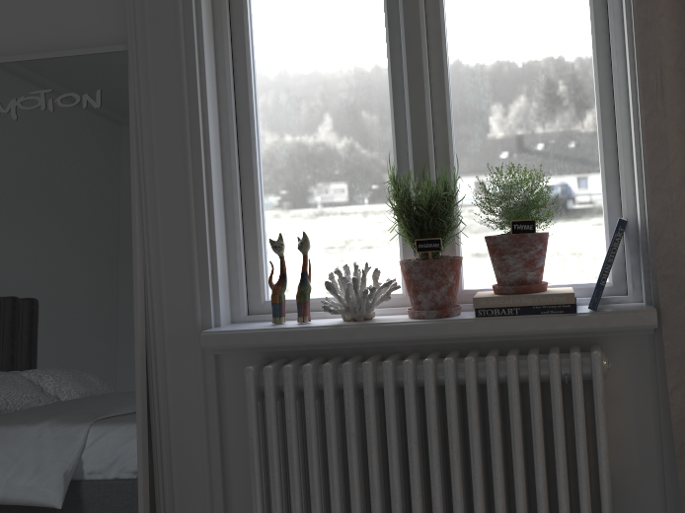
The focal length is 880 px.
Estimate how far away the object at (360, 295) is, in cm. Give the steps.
Edge pixels: (325, 287), (400, 287)
Actual size ≈ 18.1 cm
Size in pixels = 400 − 325 = 75 px
Depth = focal length × actual size / size in pixels = 880 × 18.1 / 75 = 212.4 cm
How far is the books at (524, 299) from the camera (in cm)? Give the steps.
Edge pixels: (473, 300), (574, 294)
Actual size ≈ 24.2 cm
Size in pixels = √((574 − 473)² + (300 − 294)²) = 101 px
Depth = focal length × actual size / size in pixels = 880 × 24.2 / 101 = 210.9 cm
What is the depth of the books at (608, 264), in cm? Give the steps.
Edge pixels: (623, 218), (591, 311)
Actual size ≈ 23.0 cm
Size in pixels = √((623 − 591)² + (311 − 218)²) = 98 px
Depth = focal length × actual size / size in pixels = 880 × 23.0 / 98 = 206.5 cm
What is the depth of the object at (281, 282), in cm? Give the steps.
Edge pixels: (278, 236), (277, 324)
Actual size ≈ 22.2 cm
Size in pixels = √((278 − 277)² + (324 − 236)²) = 88 px
Depth = focal length × actual size / size in pixels = 880 × 22.2 / 88 = 222.0 cm
